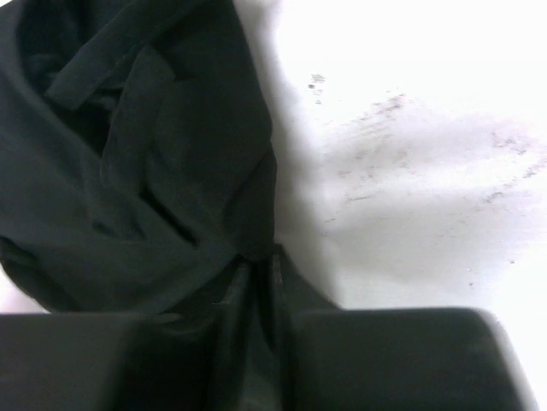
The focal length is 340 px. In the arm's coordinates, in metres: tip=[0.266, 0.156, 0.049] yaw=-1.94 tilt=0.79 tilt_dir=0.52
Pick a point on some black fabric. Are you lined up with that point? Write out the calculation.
Black fabric: pixel (213, 171)
Where the gripper would land if lowered straight down: (297, 229)
Gap right in the picture: about -0.031 m
Gap up in the picture: about 0.031 m
Picture right, in the arm's axes = (cos(yaw), sin(yaw)) = (cos(-1.94), sin(-1.94)) = (-0.361, -0.933)
Picture up, in the arm's axes = (-sin(yaw), cos(yaw)) = (0.933, -0.361)
Move = gap right * picture right + gap up * picture up = -0.031 * (-0.361, -0.933) + 0.031 * (0.933, -0.361) = (0.040, 0.018) m
Goal = tip + move = (0.266, 0.156) + (0.040, 0.018) = (0.306, 0.174) m
Length of the move = sqrt(0.040^2 + 0.018^2) = 0.044 m
Lined up (within 0.02 m)? 0.044 >= 0.02, so no
